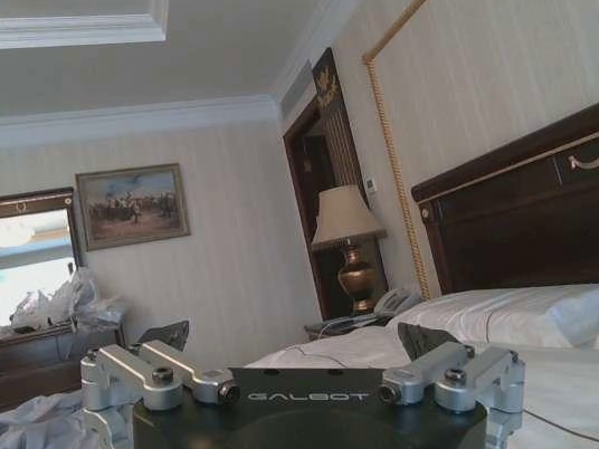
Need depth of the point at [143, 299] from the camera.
331.7 centimetres

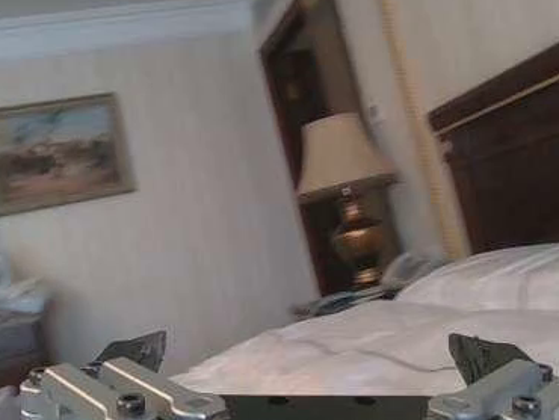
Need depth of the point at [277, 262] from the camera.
370.0 centimetres

